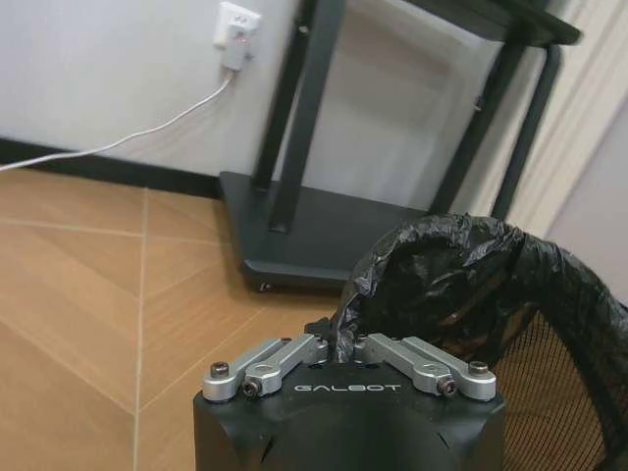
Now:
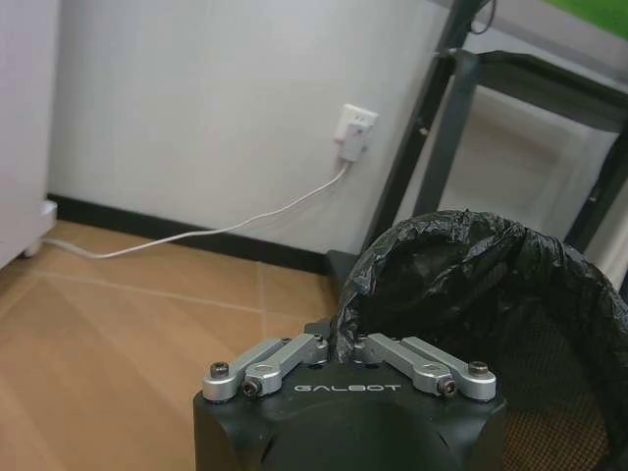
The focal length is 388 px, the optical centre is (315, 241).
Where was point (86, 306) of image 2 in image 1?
out of view
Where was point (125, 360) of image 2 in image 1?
out of view
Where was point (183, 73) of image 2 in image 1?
out of view
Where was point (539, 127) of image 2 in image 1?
[430, 35]
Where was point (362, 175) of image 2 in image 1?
[250, 86]
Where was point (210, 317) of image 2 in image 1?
[76, 242]
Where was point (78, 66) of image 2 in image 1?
out of view
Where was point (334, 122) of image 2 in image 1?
[211, 23]
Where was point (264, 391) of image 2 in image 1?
moved
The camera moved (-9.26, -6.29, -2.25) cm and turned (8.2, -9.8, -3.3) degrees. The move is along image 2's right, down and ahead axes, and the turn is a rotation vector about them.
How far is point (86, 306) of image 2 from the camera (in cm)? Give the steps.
In image 1: out of view, so can't triangulate
Depth by eye ≈ 64.4 cm
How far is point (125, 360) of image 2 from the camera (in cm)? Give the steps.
In image 1: out of view, so can't triangulate
Depth by eye ≈ 56.1 cm
